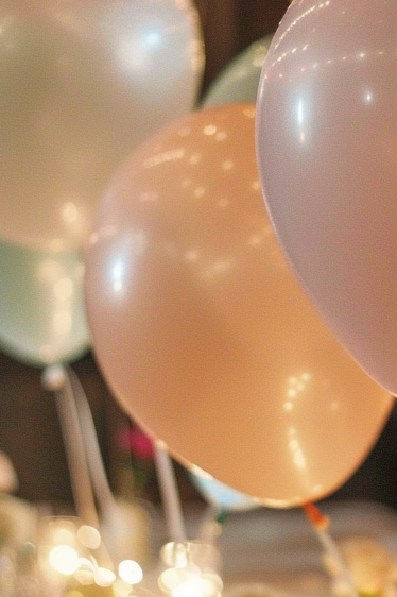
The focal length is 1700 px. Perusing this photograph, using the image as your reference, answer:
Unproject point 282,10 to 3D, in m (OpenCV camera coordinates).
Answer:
(0.32, -1.10, 6.57)

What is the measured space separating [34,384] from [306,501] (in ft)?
14.1

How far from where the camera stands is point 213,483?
8.14 ft

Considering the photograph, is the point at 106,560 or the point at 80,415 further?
the point at 80,415

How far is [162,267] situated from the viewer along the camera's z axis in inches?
72.2

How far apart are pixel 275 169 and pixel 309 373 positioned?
0.40m

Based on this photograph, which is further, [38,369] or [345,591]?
[38,369]

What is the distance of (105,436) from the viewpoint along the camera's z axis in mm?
5935

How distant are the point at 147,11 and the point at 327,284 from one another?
1108 mm

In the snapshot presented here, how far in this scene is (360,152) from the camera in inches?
55.9

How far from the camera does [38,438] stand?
615 centimetres

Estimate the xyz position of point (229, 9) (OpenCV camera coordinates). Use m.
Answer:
(0.12, -1.09, 6.46)

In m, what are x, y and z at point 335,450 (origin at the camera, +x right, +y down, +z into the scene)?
(0.15, 0.17, 1.91)

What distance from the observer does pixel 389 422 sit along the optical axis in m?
6.12

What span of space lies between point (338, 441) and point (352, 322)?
0.43 meters

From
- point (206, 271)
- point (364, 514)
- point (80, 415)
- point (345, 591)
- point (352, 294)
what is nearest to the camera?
point (352, 294)

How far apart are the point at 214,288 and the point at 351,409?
0.23 metres

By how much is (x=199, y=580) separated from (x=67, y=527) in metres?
0.49

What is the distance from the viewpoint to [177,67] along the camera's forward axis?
2543mm

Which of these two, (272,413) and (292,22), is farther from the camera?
(272,413)

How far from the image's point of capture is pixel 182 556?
2703mm

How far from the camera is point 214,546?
3.19 m

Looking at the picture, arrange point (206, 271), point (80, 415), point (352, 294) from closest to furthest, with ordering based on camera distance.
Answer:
point (352, 294) < point (206, 271) < point (80, 415)
